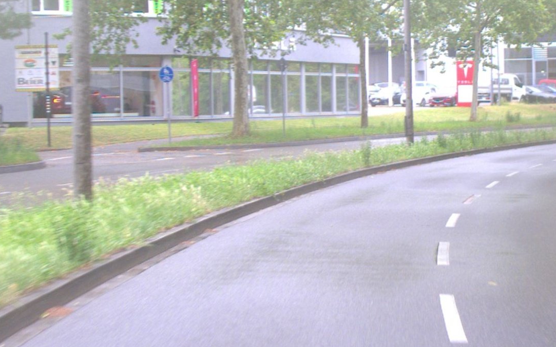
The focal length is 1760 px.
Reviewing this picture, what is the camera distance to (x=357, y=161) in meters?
40.6

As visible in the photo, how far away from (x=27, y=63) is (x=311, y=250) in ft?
190

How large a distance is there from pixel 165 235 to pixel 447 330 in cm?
620

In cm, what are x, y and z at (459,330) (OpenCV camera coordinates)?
(131, 113, 1268)

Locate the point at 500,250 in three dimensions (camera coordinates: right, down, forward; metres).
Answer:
(2.52, 0.87, 19.93)

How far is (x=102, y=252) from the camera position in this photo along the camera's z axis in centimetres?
1525

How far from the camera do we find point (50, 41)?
251 feet

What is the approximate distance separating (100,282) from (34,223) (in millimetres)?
3830

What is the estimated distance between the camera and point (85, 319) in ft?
42.5

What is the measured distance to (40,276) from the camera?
43.3ft

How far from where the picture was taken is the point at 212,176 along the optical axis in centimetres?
2691

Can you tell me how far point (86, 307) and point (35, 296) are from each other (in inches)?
39.9

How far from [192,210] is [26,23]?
144ft

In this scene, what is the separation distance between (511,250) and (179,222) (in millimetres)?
3812

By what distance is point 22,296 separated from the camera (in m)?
12.6

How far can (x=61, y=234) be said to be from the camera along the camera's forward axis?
16631 mm

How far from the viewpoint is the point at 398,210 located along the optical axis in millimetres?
27266

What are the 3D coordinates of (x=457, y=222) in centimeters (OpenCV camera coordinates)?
(254, 69, 2489)
